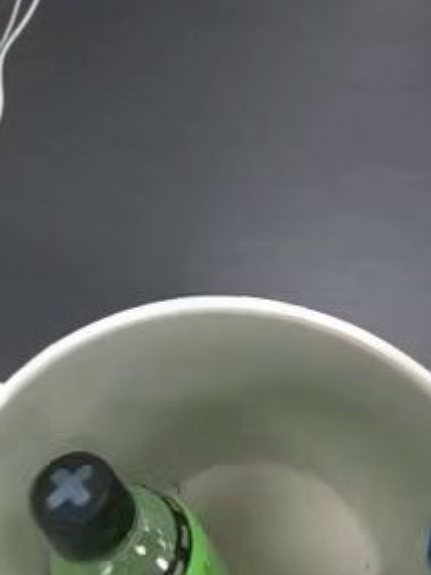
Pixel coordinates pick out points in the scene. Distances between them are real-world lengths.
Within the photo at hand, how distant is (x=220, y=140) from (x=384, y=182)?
0.939ft

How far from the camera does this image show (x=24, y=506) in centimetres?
32.4

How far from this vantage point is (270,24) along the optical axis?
1.458 m

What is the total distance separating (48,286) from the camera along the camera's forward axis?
132.0 cm

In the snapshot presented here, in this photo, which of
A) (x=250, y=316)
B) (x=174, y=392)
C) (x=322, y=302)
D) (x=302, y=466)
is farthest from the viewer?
(x=322, y=302)

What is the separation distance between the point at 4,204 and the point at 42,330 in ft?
0.846

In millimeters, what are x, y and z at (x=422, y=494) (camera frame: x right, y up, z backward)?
(83, -84, -325)

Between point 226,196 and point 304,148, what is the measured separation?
155mm

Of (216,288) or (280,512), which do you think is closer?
(280,512)

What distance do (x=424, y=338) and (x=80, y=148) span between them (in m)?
0.675

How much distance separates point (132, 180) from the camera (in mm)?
1376

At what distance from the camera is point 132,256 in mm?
1322

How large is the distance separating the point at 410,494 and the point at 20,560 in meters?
0.171

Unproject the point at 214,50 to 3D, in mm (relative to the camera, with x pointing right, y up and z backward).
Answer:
(-4, 432, -1454)

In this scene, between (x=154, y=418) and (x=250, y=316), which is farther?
(x=154, y=418)

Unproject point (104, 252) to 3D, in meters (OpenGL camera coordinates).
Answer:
(-0.189, 0.059, -1.331)

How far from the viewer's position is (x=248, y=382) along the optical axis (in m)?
0.344

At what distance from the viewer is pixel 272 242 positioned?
4.270 feet

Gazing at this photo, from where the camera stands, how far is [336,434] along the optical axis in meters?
0.371

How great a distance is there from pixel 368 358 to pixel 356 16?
1290 mm

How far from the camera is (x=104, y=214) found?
53.44 inches

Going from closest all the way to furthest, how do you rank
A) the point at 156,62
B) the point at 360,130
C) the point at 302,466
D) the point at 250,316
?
1. the point at 250,316
2. the point at 302,466
3. the point at 360,130
4. the point at 156,62

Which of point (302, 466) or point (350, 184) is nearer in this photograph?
point (302, 466)
